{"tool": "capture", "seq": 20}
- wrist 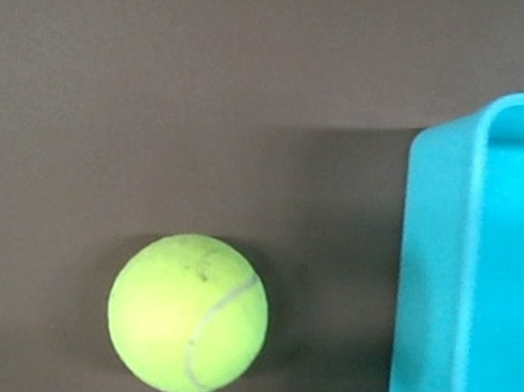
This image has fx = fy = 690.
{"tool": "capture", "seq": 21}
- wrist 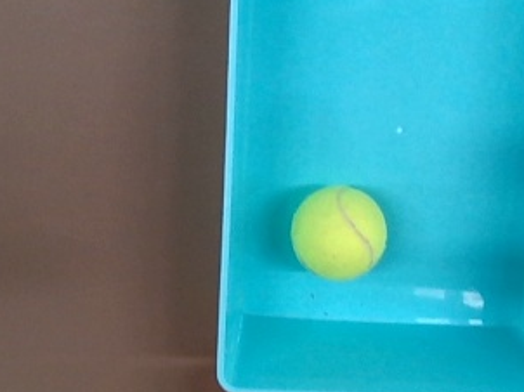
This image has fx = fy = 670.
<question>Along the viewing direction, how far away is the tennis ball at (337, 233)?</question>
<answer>17.5in</answer>
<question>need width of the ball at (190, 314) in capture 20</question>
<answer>2.5in</answer>
